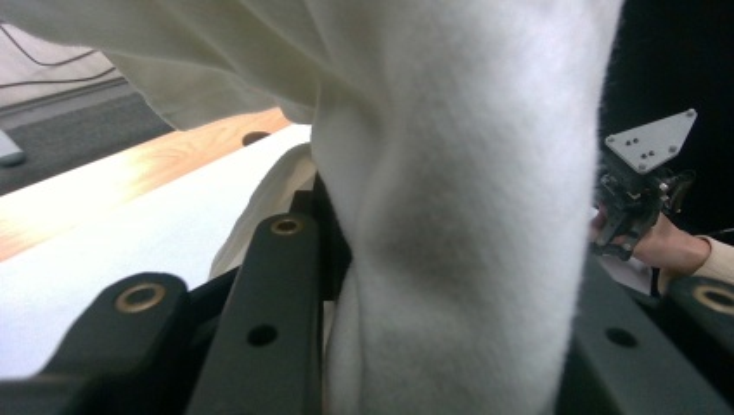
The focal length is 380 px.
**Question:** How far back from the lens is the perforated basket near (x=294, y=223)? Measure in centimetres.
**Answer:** There isn't a perforated basket in this view.

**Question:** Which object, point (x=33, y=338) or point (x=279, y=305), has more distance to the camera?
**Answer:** Point (x=33, y=338) is farther.

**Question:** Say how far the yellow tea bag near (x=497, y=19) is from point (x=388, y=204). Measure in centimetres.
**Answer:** I can't spot any yellow tea bag.

